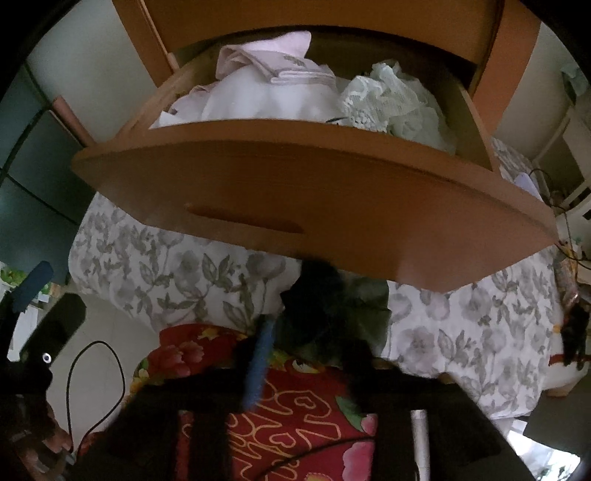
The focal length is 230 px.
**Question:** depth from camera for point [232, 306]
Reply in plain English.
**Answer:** It's 13.0in away.

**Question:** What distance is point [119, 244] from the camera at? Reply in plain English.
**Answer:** It's 15.6in away.

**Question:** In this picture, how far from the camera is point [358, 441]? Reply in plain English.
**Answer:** 6.1in or so.

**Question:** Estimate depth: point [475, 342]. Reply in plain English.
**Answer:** Approximately 10.8in.

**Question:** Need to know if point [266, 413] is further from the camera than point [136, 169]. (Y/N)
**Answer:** Y

